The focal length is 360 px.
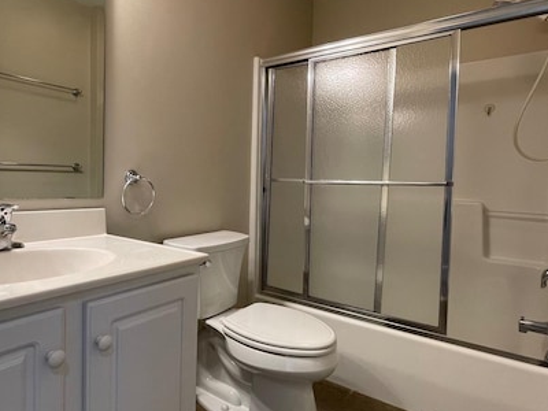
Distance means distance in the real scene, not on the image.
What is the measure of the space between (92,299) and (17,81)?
0.81 metres

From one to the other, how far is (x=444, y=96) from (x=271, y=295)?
55.8 inches

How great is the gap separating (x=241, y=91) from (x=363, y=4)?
1130 millimetres

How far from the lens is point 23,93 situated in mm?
1096

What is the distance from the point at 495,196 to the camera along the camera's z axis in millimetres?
2159

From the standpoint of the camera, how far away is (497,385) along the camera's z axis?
1.55 meters

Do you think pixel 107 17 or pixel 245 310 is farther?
pixel 245 310

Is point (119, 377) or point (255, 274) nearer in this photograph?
point (119, 377)

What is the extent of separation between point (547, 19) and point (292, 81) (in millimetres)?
1286

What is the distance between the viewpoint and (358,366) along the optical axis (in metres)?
1.85

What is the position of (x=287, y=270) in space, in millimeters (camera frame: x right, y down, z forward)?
(63, 397, 2230)

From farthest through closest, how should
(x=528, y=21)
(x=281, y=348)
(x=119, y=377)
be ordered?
(x=528, y=21) > (x=281, y=348) > (x=119, y=377)

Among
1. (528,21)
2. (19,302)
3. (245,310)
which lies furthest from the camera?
(528,21)

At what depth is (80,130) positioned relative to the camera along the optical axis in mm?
1248

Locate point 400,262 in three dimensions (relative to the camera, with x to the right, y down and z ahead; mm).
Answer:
(703, 321, 2135)

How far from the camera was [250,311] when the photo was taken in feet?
5.16

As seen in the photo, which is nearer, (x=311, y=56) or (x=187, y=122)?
(x=187, y=122)

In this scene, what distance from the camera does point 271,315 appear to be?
1.55 m

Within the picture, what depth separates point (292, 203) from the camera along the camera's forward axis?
2.24m

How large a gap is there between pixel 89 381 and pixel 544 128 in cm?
235

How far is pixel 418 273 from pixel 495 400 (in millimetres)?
664

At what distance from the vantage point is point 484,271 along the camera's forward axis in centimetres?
215

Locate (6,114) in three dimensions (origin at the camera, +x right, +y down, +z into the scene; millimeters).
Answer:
(-854, -290, 1055)
